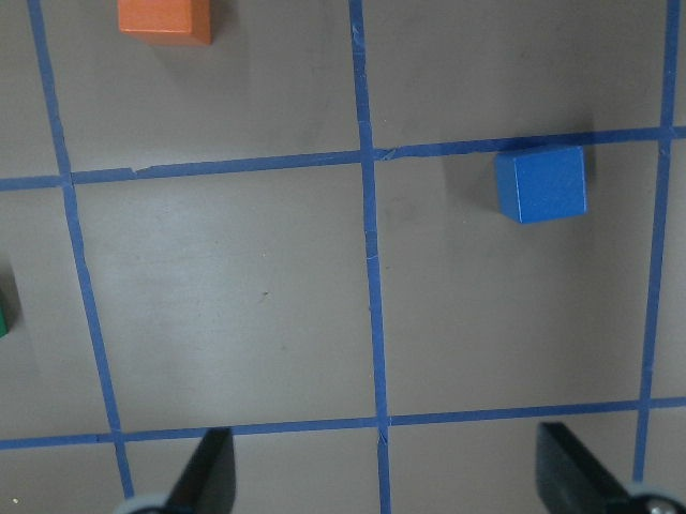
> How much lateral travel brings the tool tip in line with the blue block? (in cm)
12.5 cm to the right.
